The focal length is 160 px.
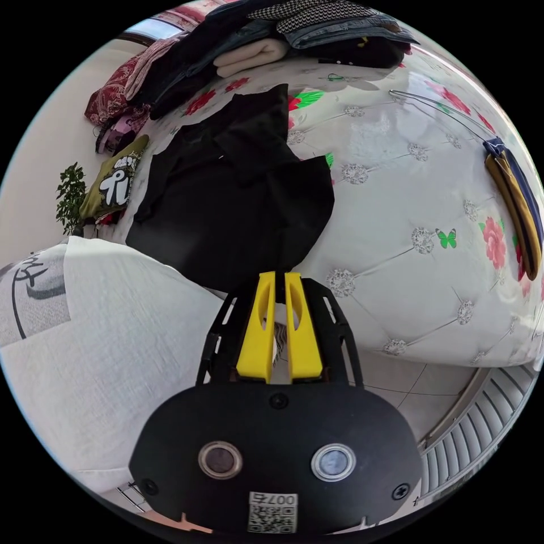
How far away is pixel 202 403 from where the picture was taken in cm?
4.2

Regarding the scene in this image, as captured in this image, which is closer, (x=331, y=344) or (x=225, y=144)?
(x=331, y=344)

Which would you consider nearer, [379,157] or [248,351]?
[248,351]

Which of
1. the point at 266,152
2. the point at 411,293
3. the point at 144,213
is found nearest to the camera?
the point at 411,293

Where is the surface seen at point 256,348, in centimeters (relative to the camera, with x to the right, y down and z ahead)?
(-0.7, 3.2, 6.8)

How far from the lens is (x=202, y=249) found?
244 millimetres

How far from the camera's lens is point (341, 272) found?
173 millimetres

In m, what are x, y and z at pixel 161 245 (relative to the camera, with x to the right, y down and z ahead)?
(-0.241, -0.070, 0.291)

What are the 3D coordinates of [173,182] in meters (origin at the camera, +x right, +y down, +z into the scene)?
(-0.227, -0.217, 0.282)

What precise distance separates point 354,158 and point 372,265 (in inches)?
5.59

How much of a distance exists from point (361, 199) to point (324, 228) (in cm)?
5.9

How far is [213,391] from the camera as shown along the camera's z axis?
4.6cm

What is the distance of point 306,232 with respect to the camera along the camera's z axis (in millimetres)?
177

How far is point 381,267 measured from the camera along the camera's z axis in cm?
15.5

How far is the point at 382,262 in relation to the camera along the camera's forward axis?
0.506 ft

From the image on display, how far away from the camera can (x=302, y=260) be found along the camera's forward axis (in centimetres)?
18.3

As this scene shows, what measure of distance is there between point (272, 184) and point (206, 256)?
14.8 centimetres

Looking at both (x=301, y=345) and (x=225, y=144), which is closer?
(x=301, y=345)

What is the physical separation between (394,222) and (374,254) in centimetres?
4.8

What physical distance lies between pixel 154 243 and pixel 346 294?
395 mm

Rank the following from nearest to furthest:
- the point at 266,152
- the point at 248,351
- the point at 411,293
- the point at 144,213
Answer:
the point at 248,351, the point at 411,293, the point at 266,152, the point at 144,213

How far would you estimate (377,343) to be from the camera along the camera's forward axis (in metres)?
0.17

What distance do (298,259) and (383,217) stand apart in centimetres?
11.4
